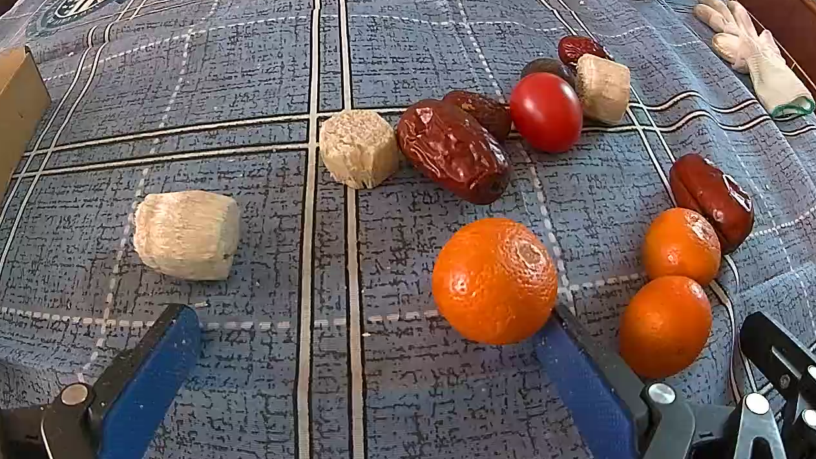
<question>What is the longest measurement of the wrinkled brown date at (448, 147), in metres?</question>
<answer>0.042 metres.</answer>
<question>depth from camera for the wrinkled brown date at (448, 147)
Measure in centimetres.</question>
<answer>12.3 centimetres.</answer>
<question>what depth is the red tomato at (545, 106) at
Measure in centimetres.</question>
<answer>13.7 centimetres.</answer>
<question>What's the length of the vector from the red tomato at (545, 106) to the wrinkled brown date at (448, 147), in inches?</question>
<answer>Approximately 1.9 inches.</answer>
